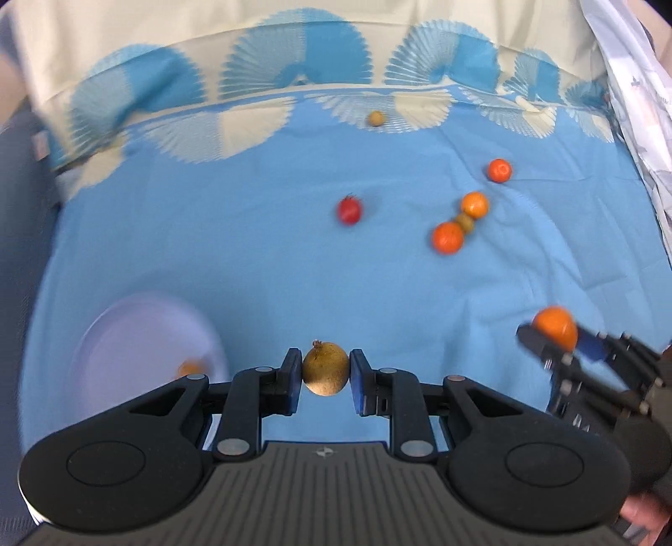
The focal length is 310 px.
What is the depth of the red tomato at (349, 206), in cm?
36.3
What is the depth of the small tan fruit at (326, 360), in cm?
14.0
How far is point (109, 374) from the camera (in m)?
0.261
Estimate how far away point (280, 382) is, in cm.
10.5
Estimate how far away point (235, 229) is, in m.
0.351
